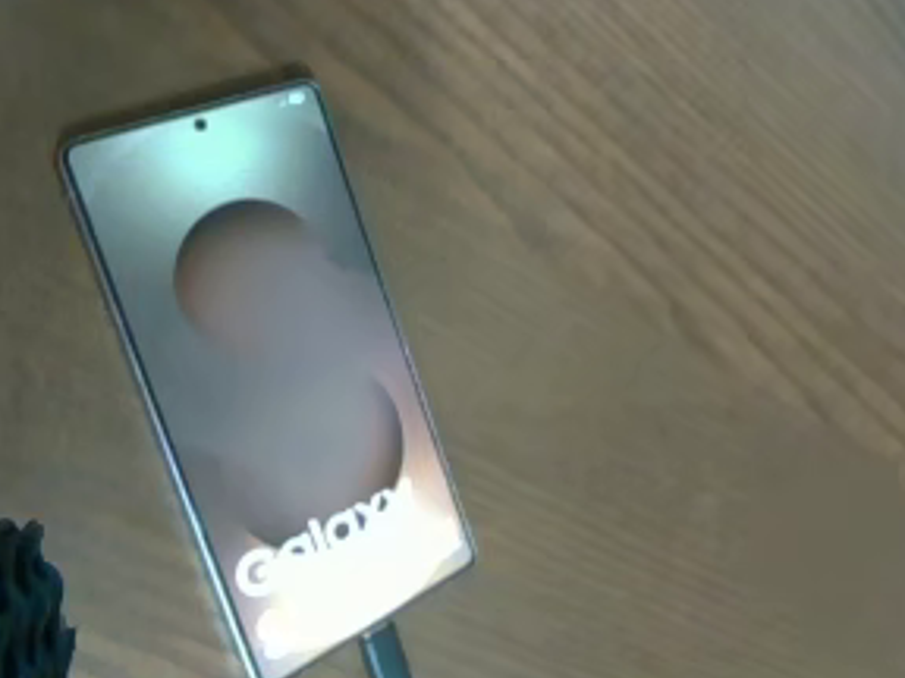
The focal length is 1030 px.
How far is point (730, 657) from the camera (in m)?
0.407
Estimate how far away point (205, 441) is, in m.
0.280
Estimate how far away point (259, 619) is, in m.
0.284
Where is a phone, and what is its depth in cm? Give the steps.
Position in the image: (215, 208)
Endpoints: (184, 112), (361, 631)
Span in pixels = sqrt((361 - 184)^2 + (631 - 112)^2) = 548 px
True span ≈ 16.0 cm
Distance from the camera = focal length * true span / span in pixels = 1030 * 16.0 / 548 = 30.1 cm
